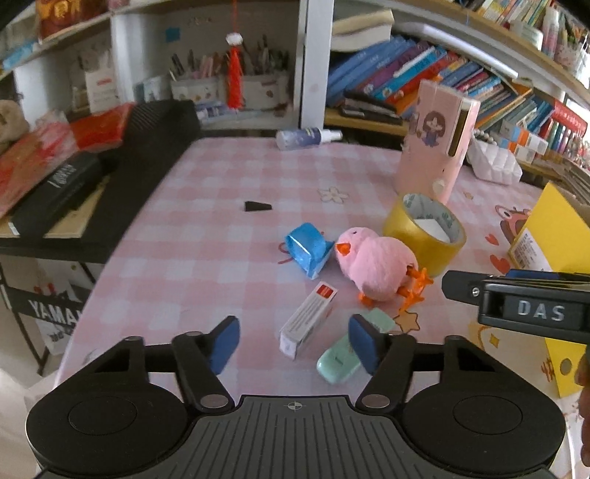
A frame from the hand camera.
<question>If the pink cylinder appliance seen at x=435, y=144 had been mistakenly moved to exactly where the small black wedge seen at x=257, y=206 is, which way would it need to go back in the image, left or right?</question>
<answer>right</answer>
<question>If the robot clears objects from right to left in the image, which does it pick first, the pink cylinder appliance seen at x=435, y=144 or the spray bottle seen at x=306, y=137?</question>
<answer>the pink cylinder appliance</answer>
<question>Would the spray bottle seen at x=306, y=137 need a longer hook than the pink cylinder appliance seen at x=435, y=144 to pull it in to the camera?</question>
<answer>yes</answer>
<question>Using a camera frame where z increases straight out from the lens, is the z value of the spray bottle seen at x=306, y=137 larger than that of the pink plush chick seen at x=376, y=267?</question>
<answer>yes</answer>
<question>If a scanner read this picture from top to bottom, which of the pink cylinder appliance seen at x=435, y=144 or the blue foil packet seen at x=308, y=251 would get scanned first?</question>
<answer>the pink cylinder appliance</answer>
